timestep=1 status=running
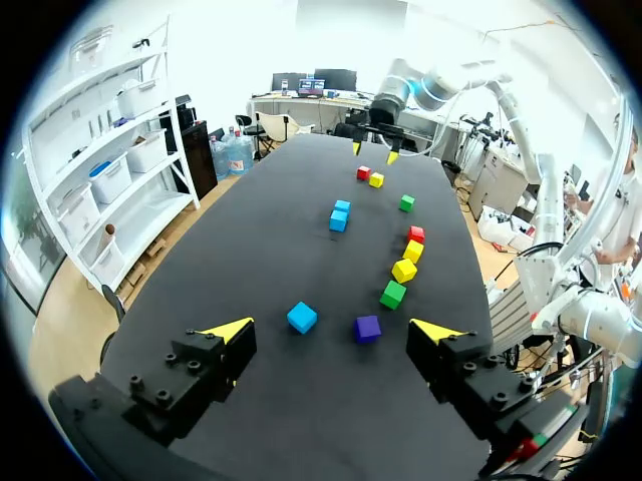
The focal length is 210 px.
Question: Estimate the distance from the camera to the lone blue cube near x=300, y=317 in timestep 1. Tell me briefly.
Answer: I'd say 11.0 in.

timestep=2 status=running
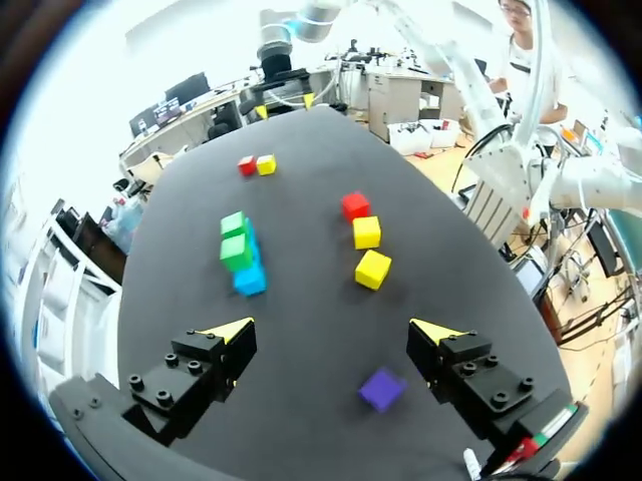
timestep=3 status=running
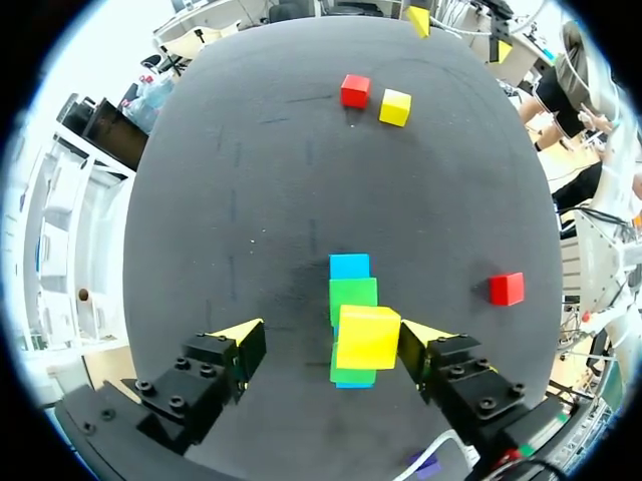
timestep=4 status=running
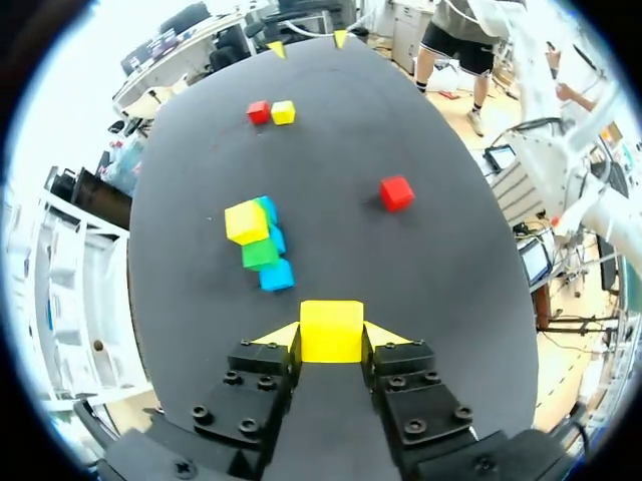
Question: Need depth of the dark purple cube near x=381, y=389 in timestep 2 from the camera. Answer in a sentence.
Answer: The dark purple cube near x=381, y=389 in timestep 2 sits about 6.2 in away.

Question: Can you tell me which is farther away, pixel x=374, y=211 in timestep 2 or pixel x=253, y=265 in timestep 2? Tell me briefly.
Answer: I think pixel x=374, y=211 in timestep 2.

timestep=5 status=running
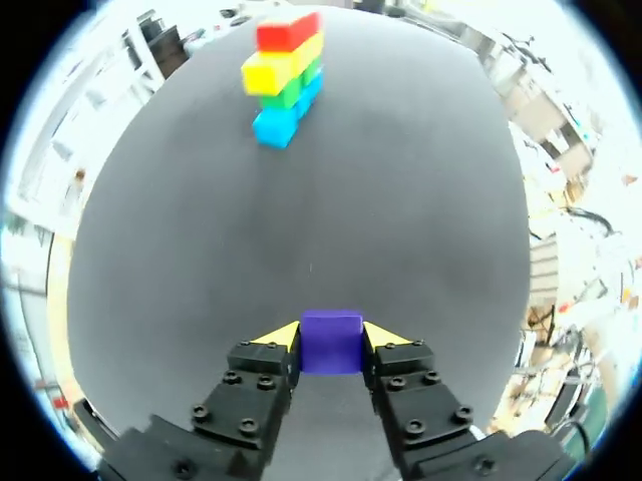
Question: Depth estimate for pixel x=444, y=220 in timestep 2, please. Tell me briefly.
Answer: It's 12.0 in away.

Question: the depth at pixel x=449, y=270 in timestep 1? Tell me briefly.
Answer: Roughly 15.5 in.

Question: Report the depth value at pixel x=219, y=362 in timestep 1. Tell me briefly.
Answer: 2.6 in from the camera.

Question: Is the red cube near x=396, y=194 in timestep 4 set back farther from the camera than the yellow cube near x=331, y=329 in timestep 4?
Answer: yes

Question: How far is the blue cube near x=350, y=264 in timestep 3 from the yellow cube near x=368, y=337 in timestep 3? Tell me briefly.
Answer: About 2.8 in apart.

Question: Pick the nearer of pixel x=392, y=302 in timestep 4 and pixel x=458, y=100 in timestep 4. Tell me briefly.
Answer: Pixel x=392, y=302 in timestep 4, it seems.

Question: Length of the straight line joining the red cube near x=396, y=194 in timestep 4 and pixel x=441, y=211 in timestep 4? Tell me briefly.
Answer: About 3.1 in.

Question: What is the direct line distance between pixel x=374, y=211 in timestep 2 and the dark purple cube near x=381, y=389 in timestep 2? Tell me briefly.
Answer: Around 10.0 in, point to point.

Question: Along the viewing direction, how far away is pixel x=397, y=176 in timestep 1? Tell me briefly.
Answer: The camera is 26.3 in from pixel x=397, y=176 in timestep 1.

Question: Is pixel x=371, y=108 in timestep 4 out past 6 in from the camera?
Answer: yes

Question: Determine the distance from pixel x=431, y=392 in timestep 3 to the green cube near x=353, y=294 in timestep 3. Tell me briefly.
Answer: The distance is about 3.1 in.

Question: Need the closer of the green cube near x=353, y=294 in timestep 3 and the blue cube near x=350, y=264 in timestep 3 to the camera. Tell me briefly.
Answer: The green cube is closer.

